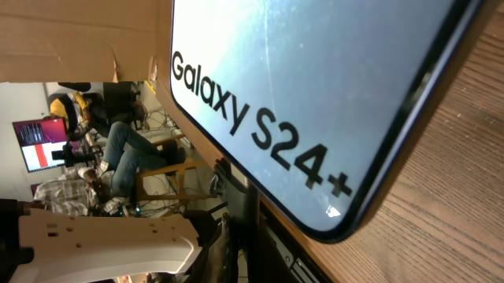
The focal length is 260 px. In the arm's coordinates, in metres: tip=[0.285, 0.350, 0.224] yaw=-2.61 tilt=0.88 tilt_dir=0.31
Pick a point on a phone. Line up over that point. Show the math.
Phone: at (310, 79)
Going straight down, the gripper lands at: (437, 137)
Gap right in the picture ≈ 0.036 m (as if seen from straight overhead; perspective puts the point's pixel left of the landing spot)
Gap up in the picture ≈ 0.057 m
Picture right, in the arm's axes = (cos(yaw), sin(yaw)) = (cos(-2.61), sin(-2.61)) = (-0.862, -0.507)
Picture up, in the arm's axes = (-sin(yaw), cos(yaw)) = (0.507, -0.862)
Move = gap right · picture right + gap up · picture up = 0.036 · (-0.862, -0.507) + 0.057 · (0.507, -0.862) = (-0.002, -0.067) m
New position = tip + move = (0.285, 0.350) + (-0.002, -0.067) = (0.283, 0.283) m
Distance to move = √((-0.002)² + (-0.067)²) = 0.067 m
Already lined up (within 0.02 m)? 0.067 ≥ 0.02, so no
